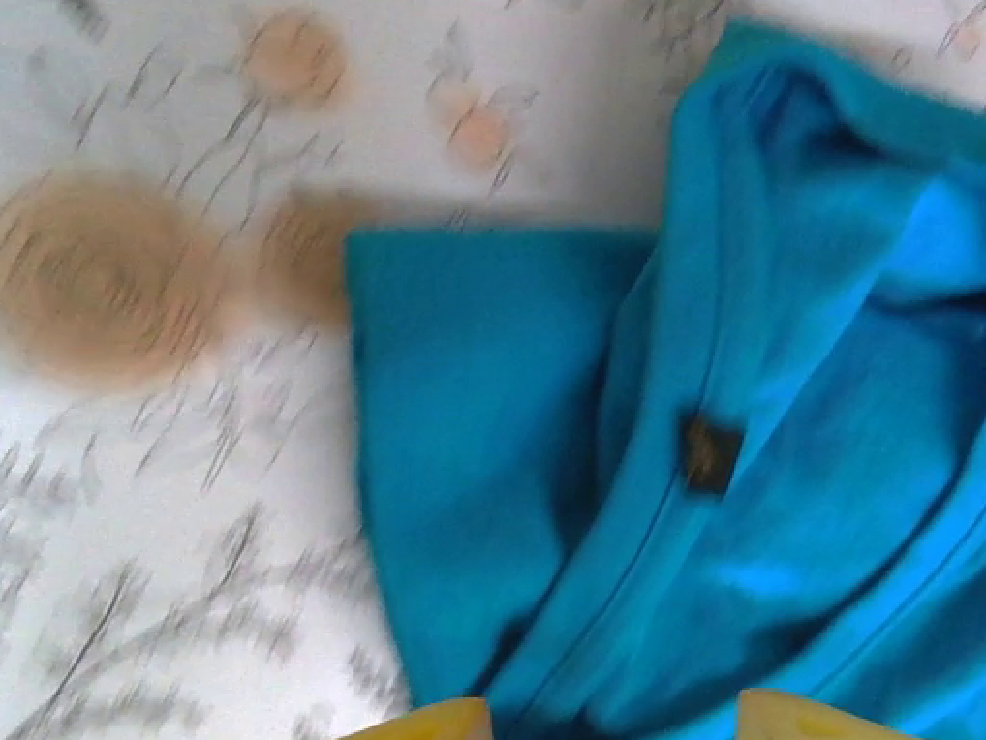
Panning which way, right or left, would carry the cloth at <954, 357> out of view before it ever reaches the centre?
Left.
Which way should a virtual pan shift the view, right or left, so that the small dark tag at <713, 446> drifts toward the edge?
Left.
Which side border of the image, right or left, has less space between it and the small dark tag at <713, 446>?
Right.
